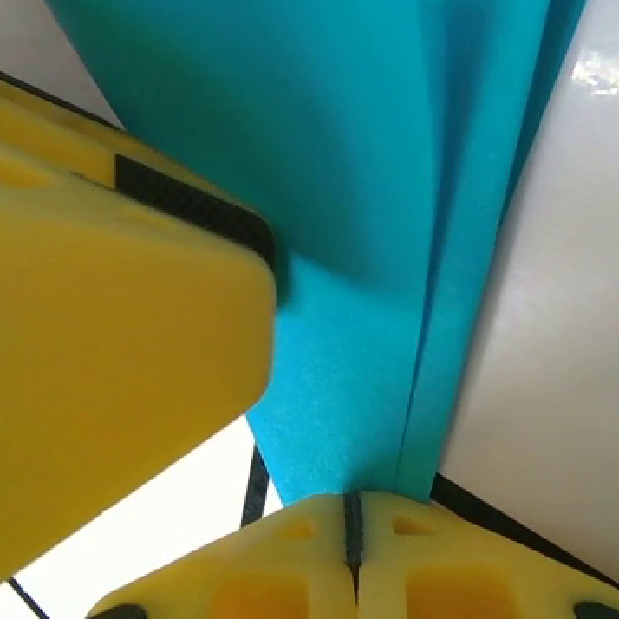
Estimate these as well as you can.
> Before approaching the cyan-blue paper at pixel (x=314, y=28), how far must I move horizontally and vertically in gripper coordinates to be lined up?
The sideways and vertical offset from the gripper's axis to the cyan-blue paper at pixel (x=314, y=28) is 0.2 inches left and 2.5 inches up.
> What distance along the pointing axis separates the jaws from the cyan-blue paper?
Ignoring sideways offset, the cyan-blue paper is ahead of the fingertips along the gripper's pointing direction by 0.7 inches.
